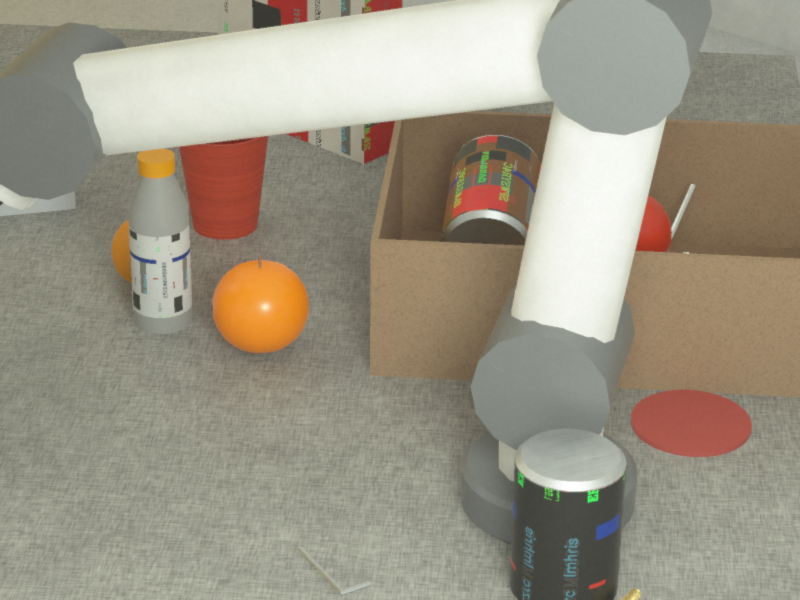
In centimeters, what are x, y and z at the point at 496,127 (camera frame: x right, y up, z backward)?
(8.4, 15.1, -194.6)

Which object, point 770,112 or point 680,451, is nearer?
point 680,451

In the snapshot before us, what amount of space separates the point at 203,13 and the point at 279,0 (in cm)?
291.2

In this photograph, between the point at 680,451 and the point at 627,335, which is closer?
the point at 627,335

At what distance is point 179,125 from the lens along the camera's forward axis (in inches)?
61.26

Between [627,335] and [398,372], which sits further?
[398,372]

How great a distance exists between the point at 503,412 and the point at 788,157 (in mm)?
525

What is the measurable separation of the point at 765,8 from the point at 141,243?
326.2 centimetres

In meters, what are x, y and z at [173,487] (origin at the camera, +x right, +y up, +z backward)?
(-0.166, -0.138, -1.635)

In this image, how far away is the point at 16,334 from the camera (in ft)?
6.012

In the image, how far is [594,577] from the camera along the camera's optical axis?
1483 mm

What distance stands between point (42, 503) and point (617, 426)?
17.40 inches

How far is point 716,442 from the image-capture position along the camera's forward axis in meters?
1.690

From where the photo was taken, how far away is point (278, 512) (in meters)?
1.608

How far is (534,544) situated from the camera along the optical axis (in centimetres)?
147.5

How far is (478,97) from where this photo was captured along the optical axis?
4.799 feet

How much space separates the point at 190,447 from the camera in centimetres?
168.3
